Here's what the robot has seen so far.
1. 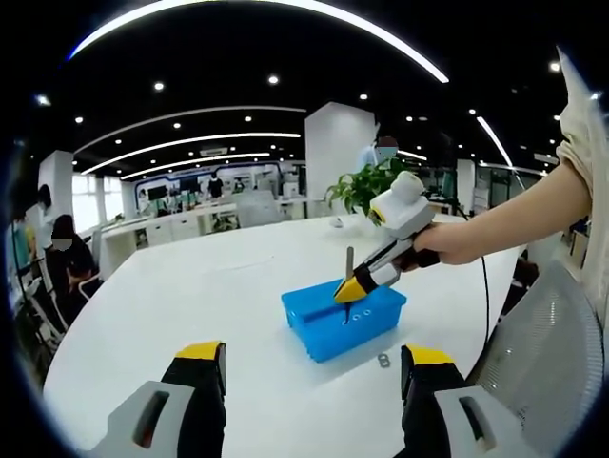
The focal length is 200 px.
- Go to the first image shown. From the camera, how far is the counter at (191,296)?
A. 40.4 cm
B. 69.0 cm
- A
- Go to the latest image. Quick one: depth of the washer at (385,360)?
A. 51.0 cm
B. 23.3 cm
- B
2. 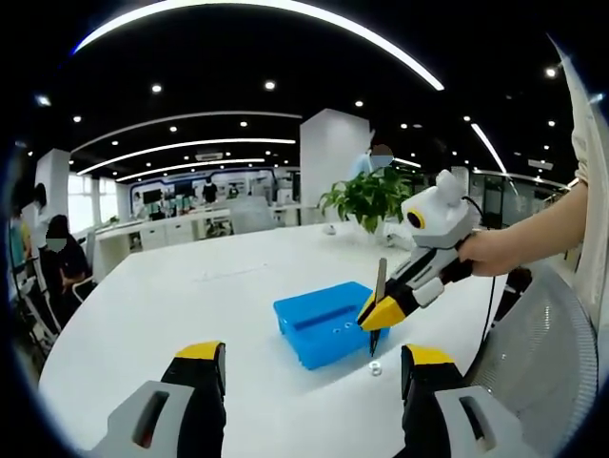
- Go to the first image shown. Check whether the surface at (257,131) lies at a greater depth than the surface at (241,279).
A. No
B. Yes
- B
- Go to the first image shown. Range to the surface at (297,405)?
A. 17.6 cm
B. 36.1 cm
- A
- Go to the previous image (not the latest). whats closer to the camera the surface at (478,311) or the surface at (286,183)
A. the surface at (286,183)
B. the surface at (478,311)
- B
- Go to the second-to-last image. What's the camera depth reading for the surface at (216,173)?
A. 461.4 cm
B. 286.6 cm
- A
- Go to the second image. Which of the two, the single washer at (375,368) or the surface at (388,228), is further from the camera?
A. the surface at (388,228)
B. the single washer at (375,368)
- A
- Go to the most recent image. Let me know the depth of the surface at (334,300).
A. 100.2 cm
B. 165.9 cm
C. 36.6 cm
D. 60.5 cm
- C
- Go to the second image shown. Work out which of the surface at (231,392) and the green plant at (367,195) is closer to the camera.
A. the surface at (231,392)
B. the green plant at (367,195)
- A
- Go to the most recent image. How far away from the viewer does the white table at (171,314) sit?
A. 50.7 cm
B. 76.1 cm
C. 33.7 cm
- C
